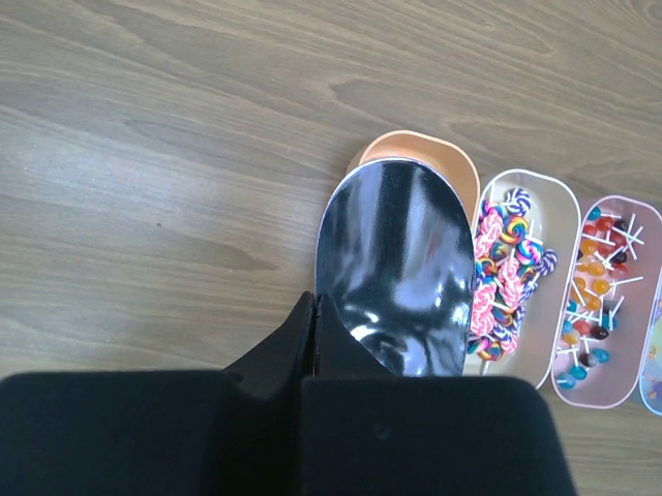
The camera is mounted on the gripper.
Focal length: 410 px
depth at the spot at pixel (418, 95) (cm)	34.3
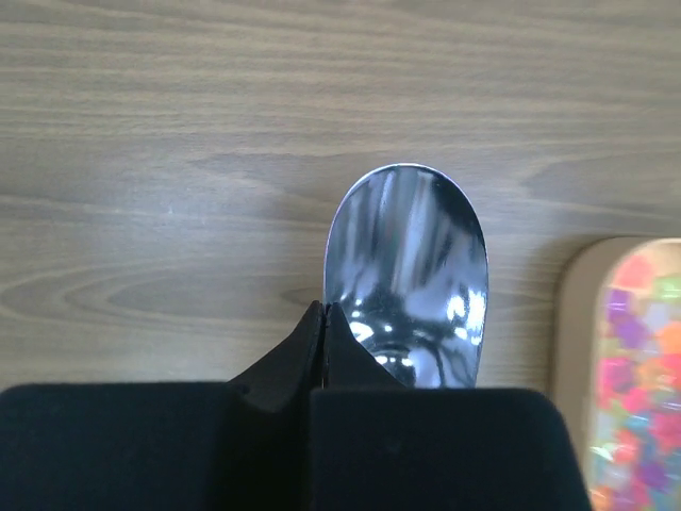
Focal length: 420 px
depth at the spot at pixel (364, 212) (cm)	16.1
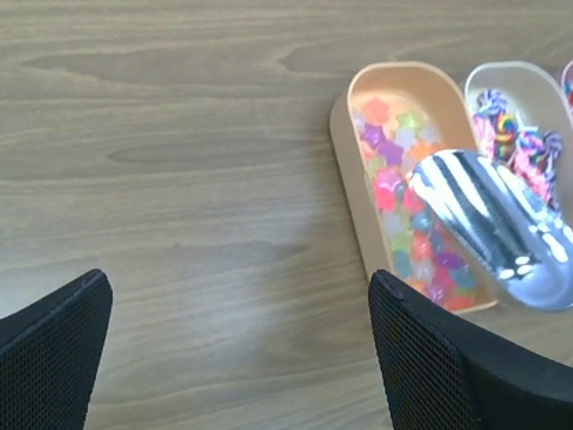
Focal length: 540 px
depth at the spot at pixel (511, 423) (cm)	6.6
